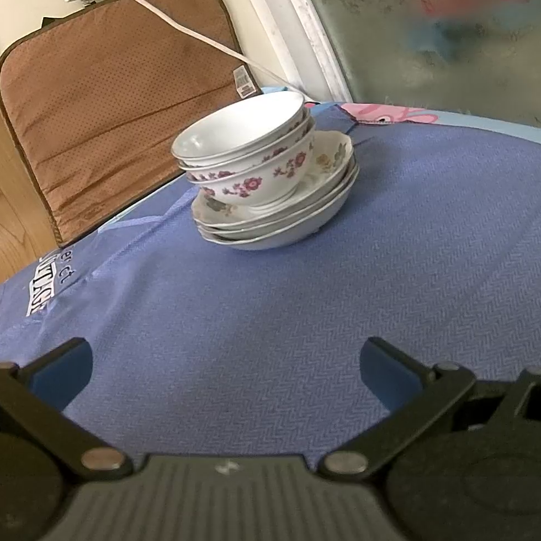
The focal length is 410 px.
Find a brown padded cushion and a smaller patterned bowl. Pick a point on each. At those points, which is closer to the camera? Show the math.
Brown padded cushion: at (96, 91), depth ≈ 53.7 cm
Smaller patterned bowl: at (270, 181), depth ≈ 22.6 cm
Depths: 22.6 < 53.7
Answer: smaller patterned bowl
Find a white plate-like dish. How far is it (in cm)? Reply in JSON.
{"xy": [332, 154], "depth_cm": 24.2}
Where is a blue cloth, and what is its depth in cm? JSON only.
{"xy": [494, 254], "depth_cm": 15.5}
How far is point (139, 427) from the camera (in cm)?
16.2
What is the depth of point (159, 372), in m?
0.19
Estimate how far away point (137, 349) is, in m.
0.21
